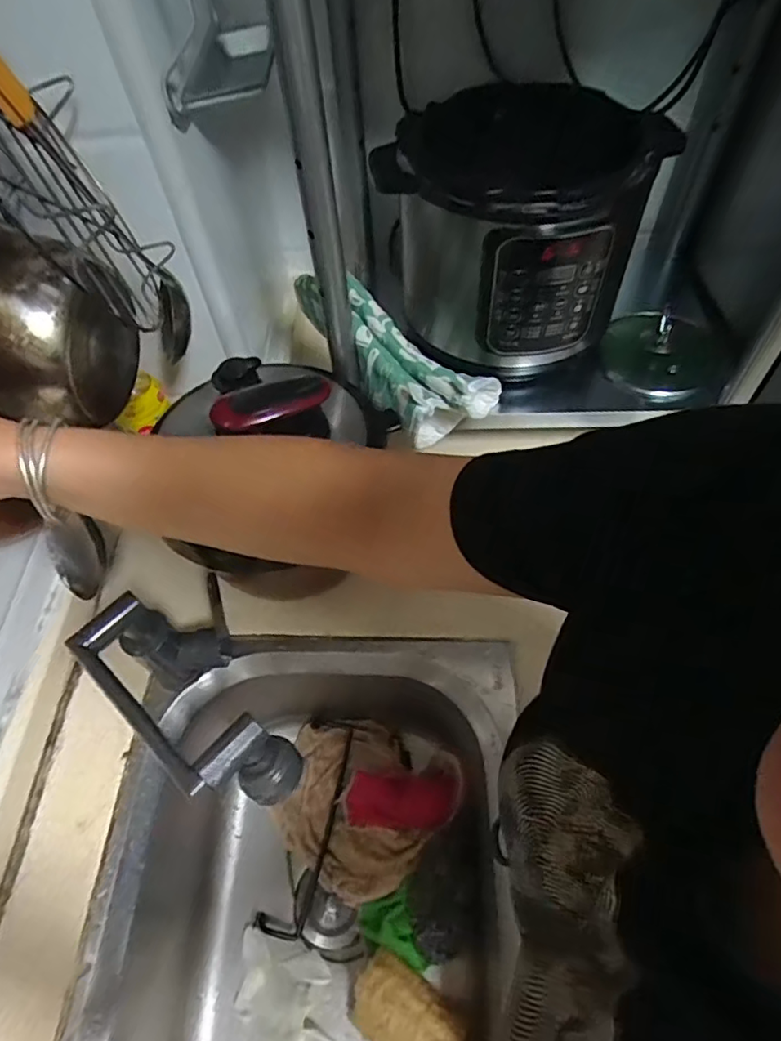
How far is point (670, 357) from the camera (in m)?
0.72
